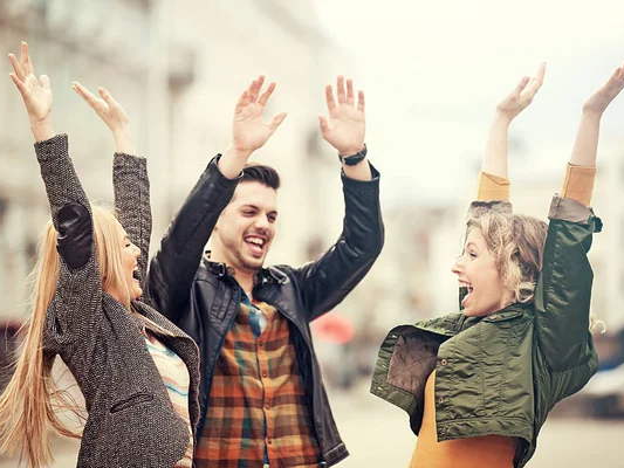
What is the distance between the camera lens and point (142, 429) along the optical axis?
3002 millimetres

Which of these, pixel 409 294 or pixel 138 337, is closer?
pixel 138 337

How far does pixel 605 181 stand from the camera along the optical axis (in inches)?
2215

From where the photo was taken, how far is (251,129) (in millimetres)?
3692

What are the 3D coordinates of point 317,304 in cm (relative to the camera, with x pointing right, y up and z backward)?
(2, -30, -423)

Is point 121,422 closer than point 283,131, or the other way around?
point 121,422

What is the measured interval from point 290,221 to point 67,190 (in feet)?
117

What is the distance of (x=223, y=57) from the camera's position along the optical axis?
105 feet

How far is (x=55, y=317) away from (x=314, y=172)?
40.9 meters

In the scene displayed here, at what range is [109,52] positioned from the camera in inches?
923

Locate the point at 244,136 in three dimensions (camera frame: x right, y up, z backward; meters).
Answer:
(-0.25, 0.35, -3.67)

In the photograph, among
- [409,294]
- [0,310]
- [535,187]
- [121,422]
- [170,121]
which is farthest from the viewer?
[409,294]

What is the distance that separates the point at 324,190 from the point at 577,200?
138 feet

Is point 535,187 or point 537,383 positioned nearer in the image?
point 537,383

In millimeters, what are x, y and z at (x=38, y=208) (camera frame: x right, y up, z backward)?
(-5513, 507, -20350)

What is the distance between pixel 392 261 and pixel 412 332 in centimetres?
7022

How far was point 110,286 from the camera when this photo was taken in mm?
3282

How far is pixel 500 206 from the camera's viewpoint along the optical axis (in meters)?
3.77

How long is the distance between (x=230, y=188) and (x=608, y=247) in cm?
5467

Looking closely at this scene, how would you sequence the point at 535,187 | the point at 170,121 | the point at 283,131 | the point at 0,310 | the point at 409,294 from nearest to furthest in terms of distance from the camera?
the point at 0,310 → the point at 170,121 → the point at 283,131 → the point at 535,187 → the point at 409,294

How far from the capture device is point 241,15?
112ft

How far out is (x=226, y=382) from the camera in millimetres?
3785

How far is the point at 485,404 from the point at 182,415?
986 millimetres
